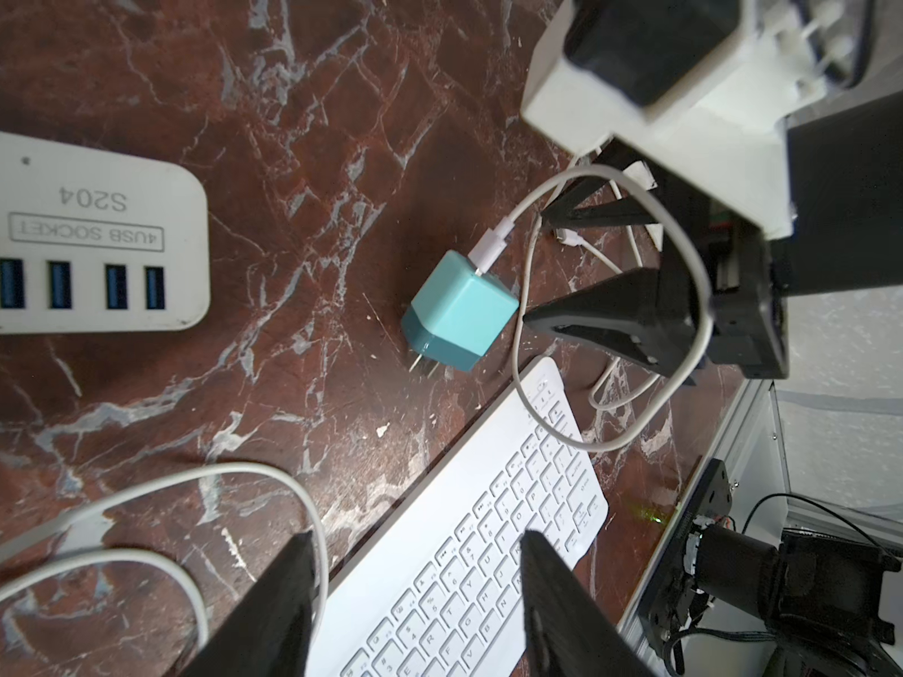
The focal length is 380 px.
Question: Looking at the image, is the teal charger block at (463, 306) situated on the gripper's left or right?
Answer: From what I can see, right.

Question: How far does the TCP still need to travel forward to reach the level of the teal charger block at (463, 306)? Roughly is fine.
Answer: 10 centimeters in the pointing direction.

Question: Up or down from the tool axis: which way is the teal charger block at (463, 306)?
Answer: Go up.

